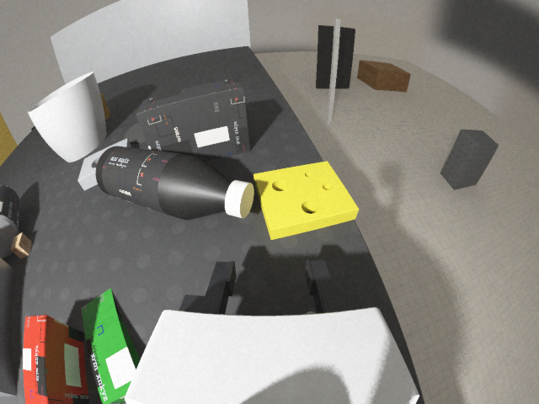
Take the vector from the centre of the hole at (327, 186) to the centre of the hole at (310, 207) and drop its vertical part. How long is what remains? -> 0.032 m
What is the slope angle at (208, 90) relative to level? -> 2 deg
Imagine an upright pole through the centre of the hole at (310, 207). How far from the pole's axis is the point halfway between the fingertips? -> 0.073 m
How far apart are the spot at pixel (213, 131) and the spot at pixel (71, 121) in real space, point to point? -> 0.270 m
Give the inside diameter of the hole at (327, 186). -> 0.010 m
